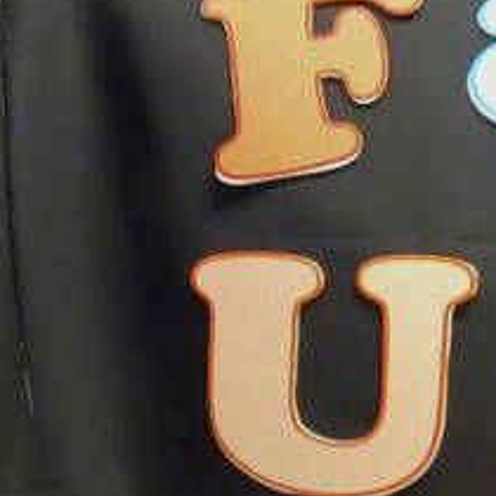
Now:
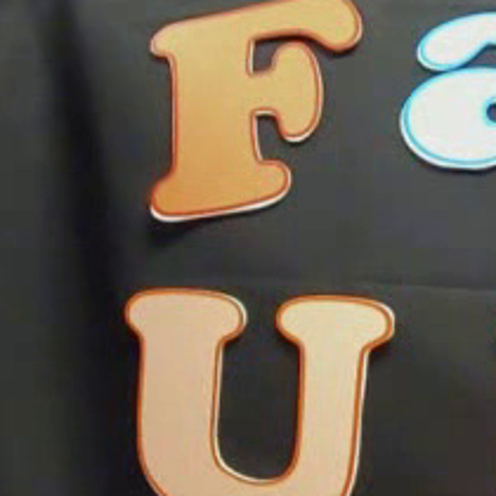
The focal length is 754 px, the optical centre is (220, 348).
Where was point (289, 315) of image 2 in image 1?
[369, 274]
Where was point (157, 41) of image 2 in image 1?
[209, 4]
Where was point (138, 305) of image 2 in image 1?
[206, 270]
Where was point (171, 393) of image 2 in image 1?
[245, 357]
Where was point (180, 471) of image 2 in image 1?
[257, 436]
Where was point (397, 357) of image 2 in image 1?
[480, 314]
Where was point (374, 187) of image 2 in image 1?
[445, 149]
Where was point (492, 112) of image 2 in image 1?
out of view
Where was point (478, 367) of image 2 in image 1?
out of view
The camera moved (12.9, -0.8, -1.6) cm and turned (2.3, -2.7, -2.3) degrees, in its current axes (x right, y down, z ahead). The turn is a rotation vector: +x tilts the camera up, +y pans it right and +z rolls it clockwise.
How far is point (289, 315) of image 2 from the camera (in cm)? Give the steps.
In image 1: (369, 274)
Lens distortion: too large to triangulate
Estimated depth: about 82.9 cm
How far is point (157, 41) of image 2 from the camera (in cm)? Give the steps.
In image 1: (209, 4)
Lens distortion: too large to triangulate
Estimated depth: about 92.4 cm
